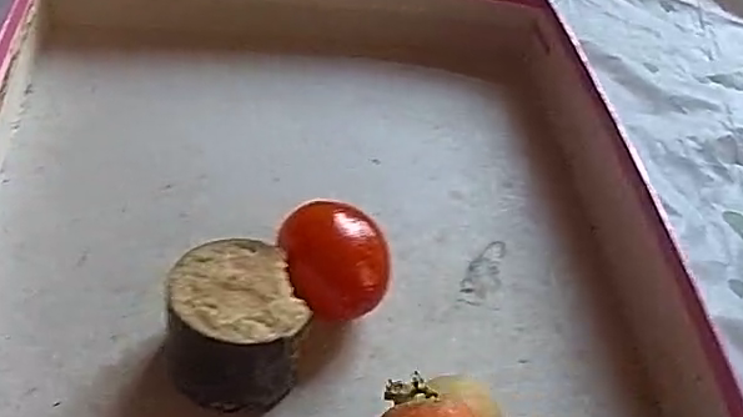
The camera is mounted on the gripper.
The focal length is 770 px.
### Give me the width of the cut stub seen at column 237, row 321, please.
3.1 cm

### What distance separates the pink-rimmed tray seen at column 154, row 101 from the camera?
23.0 cm

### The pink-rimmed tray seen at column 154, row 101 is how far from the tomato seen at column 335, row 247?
9.3 cm

